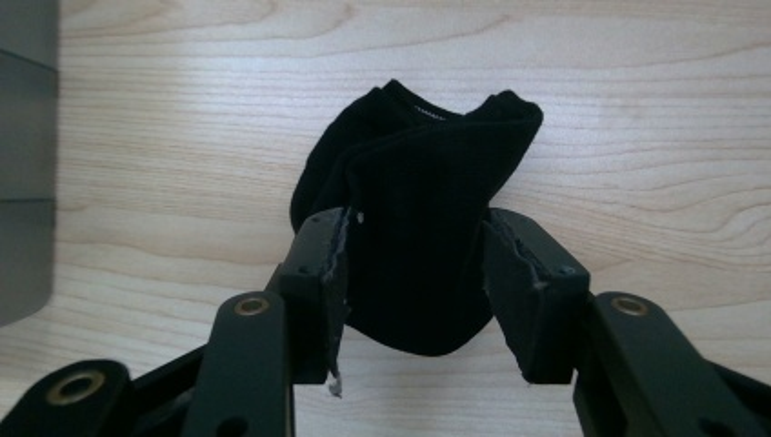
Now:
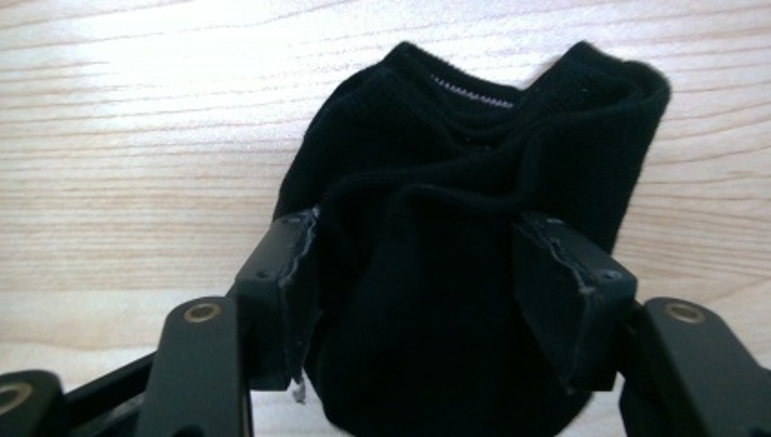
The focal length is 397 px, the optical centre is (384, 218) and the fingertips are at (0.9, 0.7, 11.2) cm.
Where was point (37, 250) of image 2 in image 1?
[144, 183]
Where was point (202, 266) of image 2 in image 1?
[249, 207]
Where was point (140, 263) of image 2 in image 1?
[209, 200]
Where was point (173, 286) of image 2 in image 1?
[227, 218]
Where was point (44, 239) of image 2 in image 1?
[150, 177]
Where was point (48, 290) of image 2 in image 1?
[145, 211]
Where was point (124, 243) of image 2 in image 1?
[200, 185]
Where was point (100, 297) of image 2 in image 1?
[178, 220]
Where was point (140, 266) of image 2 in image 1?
[208, 202]
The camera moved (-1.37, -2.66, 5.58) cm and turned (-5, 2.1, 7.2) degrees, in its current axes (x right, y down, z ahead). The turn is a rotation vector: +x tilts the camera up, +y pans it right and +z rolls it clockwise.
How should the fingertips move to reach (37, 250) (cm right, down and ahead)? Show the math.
Same point in image 1: (144, 183)
Lens distortion: small
Without the rotation = (144, 183) rotated by (5, -2.1, -7.2) degrees = (117, 179)
Parallax in x = 117 − 37 = 80 px
Pixels from centre = 117 − 384 = -267 px
Depth = (focal length × move right − pixels from centre × move ahead) / parallax = (397 × (-1.37) − (-267) × 5.58) / 80 = (-543.89 − (-1489.86)) / 80 = 945.97 / 80 = 11.8 cm
Right of the camera ≈ -10.5 cm
Down from the camera ≈ 1.0 cm
Offset = (right, down, depth) − fingertips = (-10.5, 1.0, 11.8) − (0.9, 0.7, 11.2) = (-11.4, 0.3, 0.6) cm
Between the fingers? no
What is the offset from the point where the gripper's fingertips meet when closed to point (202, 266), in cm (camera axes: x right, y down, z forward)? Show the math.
Same point in image 1: (249, 207)
Lens distortion: small
Without the rotation = (249, 207) rotated by (5, -2.1, -7.2) degrees = (229, 190)
Parallax in y = 190 − 266 = -76 px
Pixels from centre = 190 − 218 = -28 px
Depth = (focal length × move down − pixels from centre × move ahead) / parallax = (397 × (-2.66) − (-28) × 5.58) / (-76) = (-1056.02 − (-156.24)) / (-76) = -899.78 / (-76) = 11.8 cm
Right of the camera = (x − centre x) × depth / focal length = (202 − 384) × 11.8 / 397 = -5.4 cm
Down from the camera = (y − centre y) × depth / focal length = (266 − 218) × 11.8 / 397 = 1.4 cm
Offset = (right, down, depth) − fingertips = (-5.4, 1.4, 11.8) − (0.9, 0.7, 11.2) = (-6.3, 0.7, 0.6) cm
Between the fingers? no
